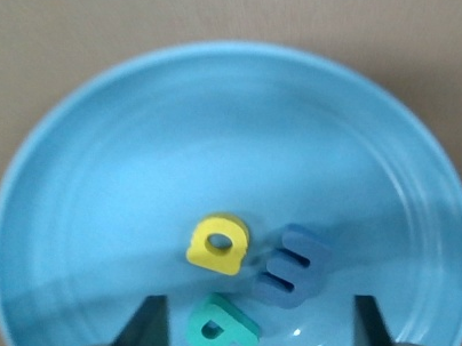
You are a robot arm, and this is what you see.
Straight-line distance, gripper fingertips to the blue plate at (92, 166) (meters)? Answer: Roughly 0.091 meters.
